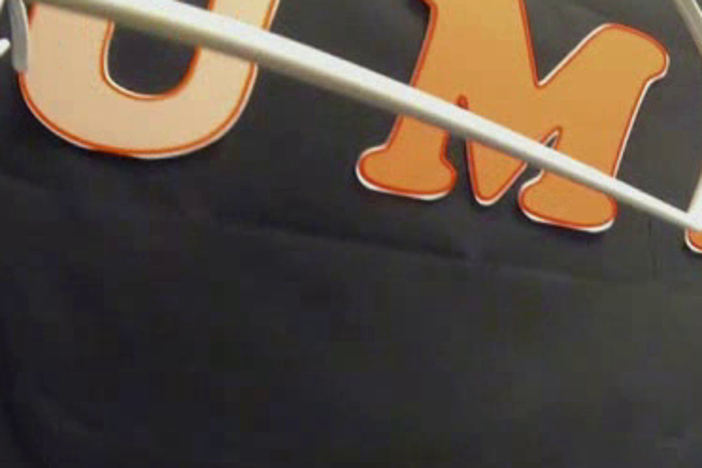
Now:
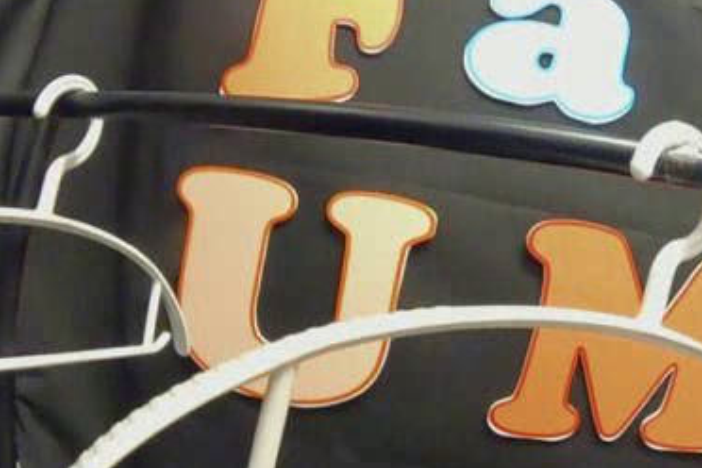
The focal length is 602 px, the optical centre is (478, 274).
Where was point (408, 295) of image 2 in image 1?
[280, 27]
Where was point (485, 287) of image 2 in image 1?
[366, 25]
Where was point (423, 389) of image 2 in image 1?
[285, 141]
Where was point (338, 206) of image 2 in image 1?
out of view
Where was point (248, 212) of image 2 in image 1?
out of view
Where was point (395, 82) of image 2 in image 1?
out of view
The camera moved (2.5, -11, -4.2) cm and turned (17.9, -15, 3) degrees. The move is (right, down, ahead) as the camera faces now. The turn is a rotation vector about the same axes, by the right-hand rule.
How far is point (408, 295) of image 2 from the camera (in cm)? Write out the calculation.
In image 1: (280, 27)
Lens distortion: too large to triangulate
Depth ≈ 69.7 cm
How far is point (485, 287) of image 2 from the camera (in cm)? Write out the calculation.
In image 1: (366, 25)
Lens distortion: too large to triangulate
Depth ≈ 70.8 cm
